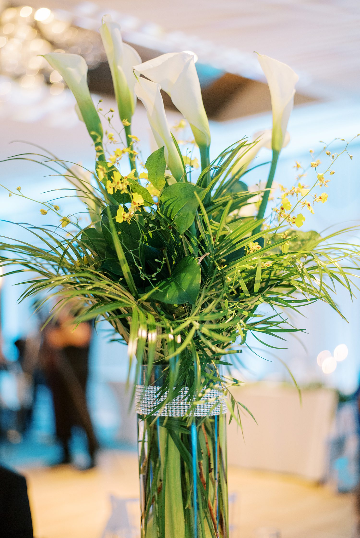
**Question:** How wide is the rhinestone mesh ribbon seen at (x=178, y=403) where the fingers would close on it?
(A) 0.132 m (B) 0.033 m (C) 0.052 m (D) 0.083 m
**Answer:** B

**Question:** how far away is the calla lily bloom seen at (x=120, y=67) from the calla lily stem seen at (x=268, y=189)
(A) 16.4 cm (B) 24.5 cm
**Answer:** B

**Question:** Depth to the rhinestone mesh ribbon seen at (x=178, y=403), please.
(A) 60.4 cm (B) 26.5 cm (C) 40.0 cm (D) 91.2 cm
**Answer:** D

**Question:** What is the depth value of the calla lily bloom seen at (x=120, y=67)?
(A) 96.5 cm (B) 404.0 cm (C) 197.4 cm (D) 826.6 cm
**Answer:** A

